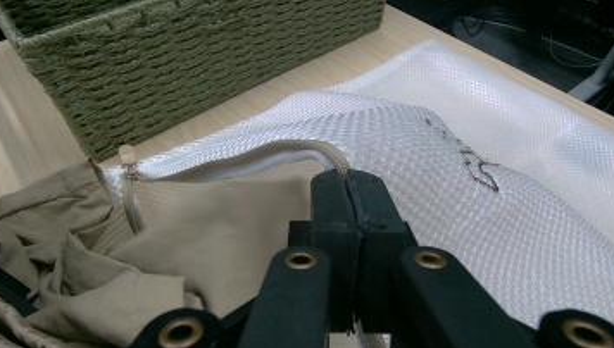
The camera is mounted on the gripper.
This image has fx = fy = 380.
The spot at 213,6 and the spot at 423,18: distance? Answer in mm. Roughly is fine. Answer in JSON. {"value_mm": 1483}
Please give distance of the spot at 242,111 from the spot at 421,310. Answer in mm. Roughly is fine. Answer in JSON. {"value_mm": 339}
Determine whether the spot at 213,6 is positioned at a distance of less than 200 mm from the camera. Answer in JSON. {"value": false}
